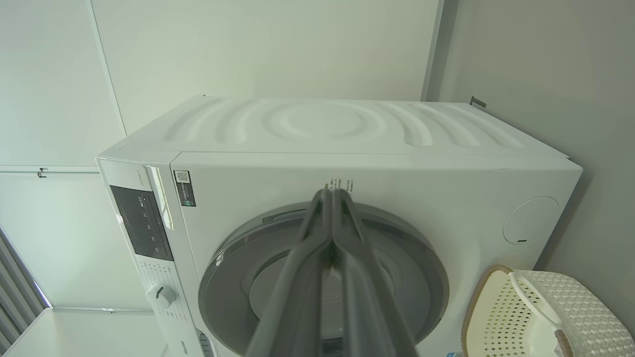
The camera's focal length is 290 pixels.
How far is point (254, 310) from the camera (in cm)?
56.5
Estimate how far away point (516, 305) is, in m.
0.54
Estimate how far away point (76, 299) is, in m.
1.57
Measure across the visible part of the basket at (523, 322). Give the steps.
Physical size ~ 25.2 cm
Opposite edges: (464, 322), (619, 322)
Size in the image = 619 - 464 = 155 px
